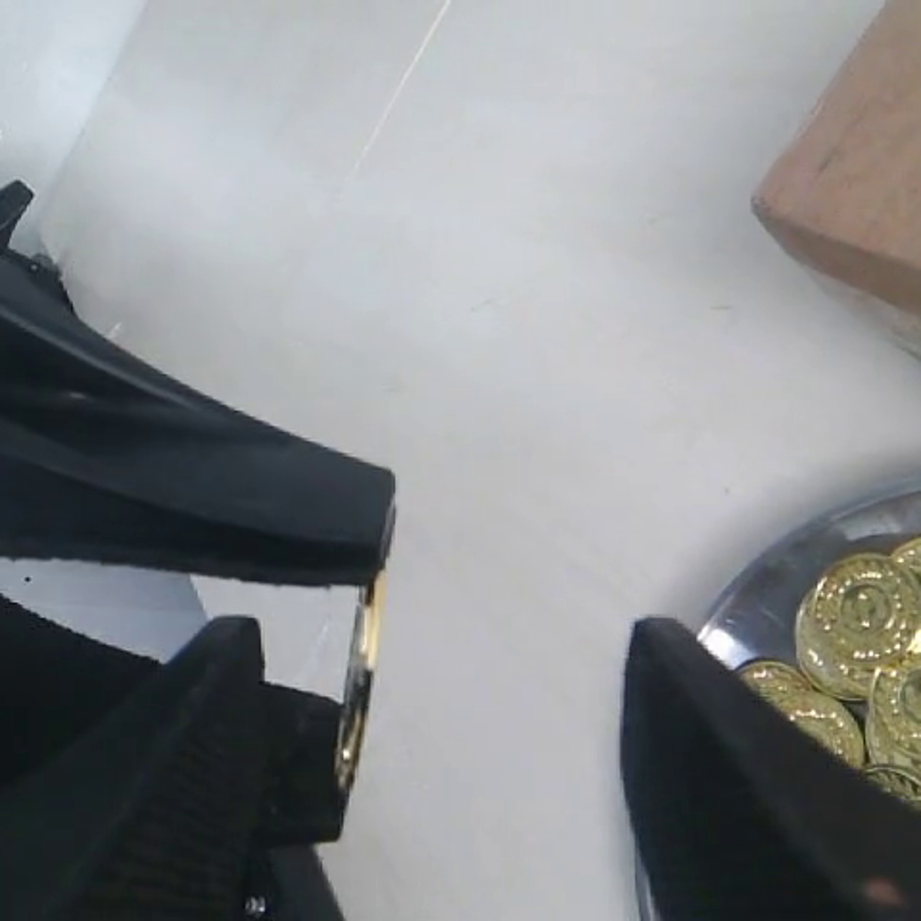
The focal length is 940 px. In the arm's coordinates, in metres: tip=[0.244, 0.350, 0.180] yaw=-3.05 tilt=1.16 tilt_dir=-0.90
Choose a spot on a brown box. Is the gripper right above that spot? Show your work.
Brown box: pixel (914, 190)
Where the gripper would land: right of the picture
Offset right in the picture ≈ 0.036 m (measured parallel to the ground, though from here the point appears left of the landing spot)
Offset up in the picture ≈ 0.122 m
Picture right, in the arm's axes = (cos(yaw), sin(yaw)) = (cos(-3.05), sin(-3.05)) = (-0.996, -0.091)
Picture up, in the arm's axes = (-sin(yaw), cos(yaw)) = (0.091, -0.996)
Move = offset right · picture right + offset up · picture up = 0.036 · (-0.996, -0.091) + 0.122 · (0.091, -0.996) = (-0.025, -0.125) m
New position = tip + move = (0.244, 0.350) + (-0.025, -0.125) = (0.219, 0.225) m
Distance to move = √((-0.025)² + (-0.125)²) = 0.127 m
Lined up (within 0.02 m)? 0.127 ≥ 0.02, so no
